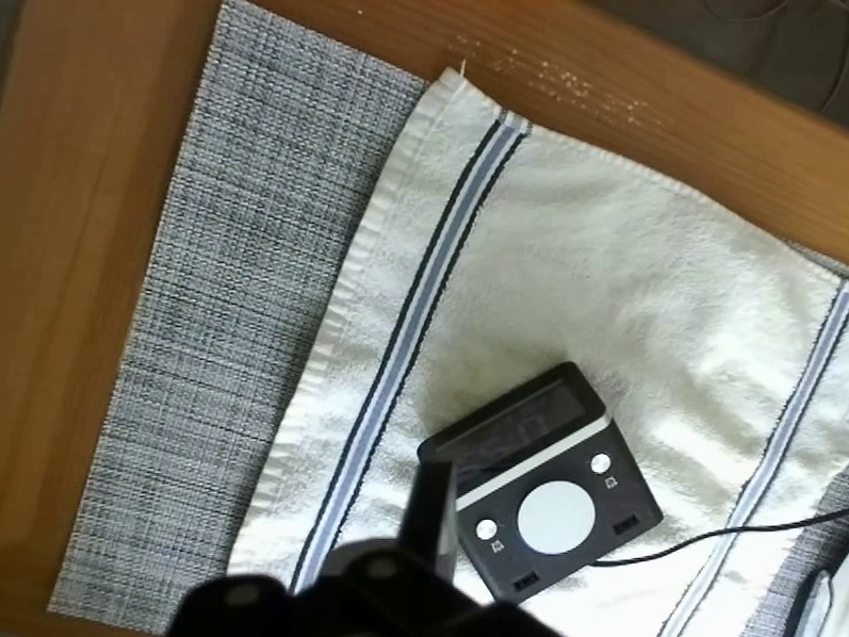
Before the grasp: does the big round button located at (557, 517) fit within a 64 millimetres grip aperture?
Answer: Yes.
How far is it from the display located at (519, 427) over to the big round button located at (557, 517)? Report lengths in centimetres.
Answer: Approx. 5.1 centimetres.
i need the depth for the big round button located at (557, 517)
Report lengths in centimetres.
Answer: Approx. 40.0 centimetres.
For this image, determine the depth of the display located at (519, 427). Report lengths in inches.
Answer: Approx. 16.2 inches.
